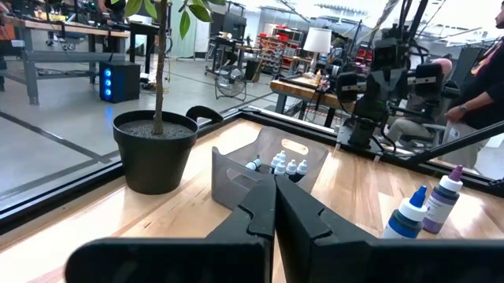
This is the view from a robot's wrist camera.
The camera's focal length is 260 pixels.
Which of the white cap at 291,166 or the purple-capped bottle at 443,197 does not have the other one to its right, from the camera's view?
The purple-capped bottle.
If the white cap at 291,166 is to end up where the blue-capped bottle at 405,225 is now, must it go right or left in the camera view?
Right.
If you slide a card upward over the picture from the bottom, which of the blue-capped bottle at 405,225 or the white cap at 291,166 disappears sooner?
The blue-capped bottle.
If the camera moved only as far as the white cap at 291,166 is away, would it still fall short of the blue-capped bottle at 405,225?
No.
